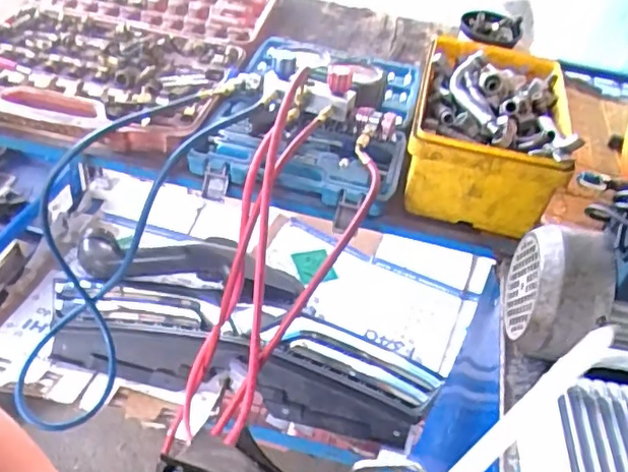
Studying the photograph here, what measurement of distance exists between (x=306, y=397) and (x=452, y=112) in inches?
26.57

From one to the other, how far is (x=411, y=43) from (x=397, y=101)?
0.225 m

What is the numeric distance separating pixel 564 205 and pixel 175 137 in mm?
552

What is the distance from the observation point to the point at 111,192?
1.607 meters

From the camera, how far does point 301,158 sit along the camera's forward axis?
0.824 meters

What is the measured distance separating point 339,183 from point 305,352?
1.833 ft

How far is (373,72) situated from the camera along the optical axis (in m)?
0.901

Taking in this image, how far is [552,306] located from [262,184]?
38.2cm

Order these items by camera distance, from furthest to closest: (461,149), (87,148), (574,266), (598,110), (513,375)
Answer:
(598,110), (87,148), (461,149), (513,375), (574,266)

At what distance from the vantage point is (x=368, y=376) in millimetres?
1244

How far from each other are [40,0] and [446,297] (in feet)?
3.559

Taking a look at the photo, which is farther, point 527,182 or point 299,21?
point 299,21

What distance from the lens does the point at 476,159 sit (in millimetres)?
718

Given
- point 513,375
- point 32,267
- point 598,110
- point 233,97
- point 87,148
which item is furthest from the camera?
point 32,267

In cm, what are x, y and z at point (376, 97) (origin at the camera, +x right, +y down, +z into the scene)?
(9.3, -20.6, 89.8)

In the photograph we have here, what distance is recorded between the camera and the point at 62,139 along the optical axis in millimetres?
815

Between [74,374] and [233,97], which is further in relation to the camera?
[74,374]

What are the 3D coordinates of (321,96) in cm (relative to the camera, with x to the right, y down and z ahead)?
(1.1, -20.3, 87.7)

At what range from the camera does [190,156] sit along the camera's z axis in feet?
2.548

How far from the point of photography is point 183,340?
4.012ft

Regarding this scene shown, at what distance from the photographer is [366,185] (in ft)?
2.567

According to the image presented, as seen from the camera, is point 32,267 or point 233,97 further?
point 32,267

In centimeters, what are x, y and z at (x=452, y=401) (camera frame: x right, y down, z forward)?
(20.9, 24.9, 90.9)
